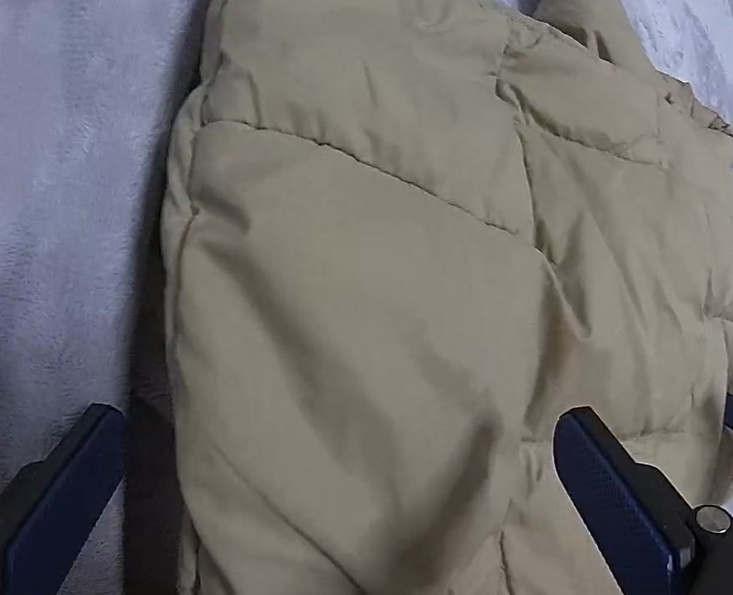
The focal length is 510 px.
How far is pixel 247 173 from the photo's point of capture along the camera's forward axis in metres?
0.095

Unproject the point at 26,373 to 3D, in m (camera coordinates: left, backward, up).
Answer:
(0.081, -0.102, -0.020)

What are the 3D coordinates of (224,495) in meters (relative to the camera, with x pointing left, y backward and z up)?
(0.027, -0.093, -0.039)

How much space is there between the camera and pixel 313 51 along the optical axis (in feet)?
0.339

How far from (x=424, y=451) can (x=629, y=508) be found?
0.051 metres

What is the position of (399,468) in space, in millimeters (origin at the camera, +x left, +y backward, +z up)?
(-8, -112, -39)

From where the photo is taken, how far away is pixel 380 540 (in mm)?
110

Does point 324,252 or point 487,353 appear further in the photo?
point 487,353

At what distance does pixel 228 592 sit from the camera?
94 millimetres

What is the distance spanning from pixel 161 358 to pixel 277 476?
0.053 m

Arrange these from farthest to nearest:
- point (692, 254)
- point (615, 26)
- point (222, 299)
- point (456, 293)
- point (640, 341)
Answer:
point (615, 26), point (692, 254), point (640, 341), point (456, 293), point (222, 299)

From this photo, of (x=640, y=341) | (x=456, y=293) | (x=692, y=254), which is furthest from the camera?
(x=692, y=254)

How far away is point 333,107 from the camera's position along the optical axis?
10.6cm

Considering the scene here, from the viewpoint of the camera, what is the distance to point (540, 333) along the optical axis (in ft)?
0.481

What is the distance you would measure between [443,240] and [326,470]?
6.0cm

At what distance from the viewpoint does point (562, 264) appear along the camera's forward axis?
0.511ft

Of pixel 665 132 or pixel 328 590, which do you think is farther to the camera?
pixel 665 132

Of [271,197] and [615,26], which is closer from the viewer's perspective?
[271,197]

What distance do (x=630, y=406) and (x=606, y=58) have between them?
17.1 centimetres

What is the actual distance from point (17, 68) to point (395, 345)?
0.388 ft

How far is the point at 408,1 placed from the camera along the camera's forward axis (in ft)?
0.434

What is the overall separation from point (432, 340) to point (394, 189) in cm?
3.6

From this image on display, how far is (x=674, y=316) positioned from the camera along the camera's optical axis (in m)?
0.178
